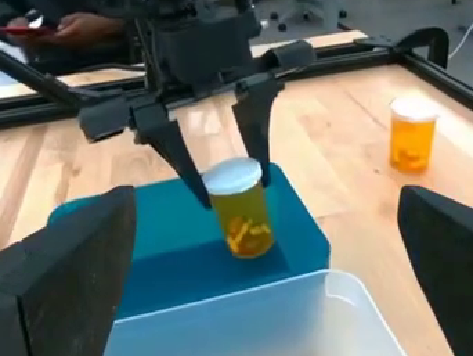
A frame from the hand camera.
**Hey, is the teal bin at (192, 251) within 130mm of your fingertips right now? Return a boolean.**
false

**Hey, is the amber bottle within 500mm of your fingertips right now? Return a boolean.**
true

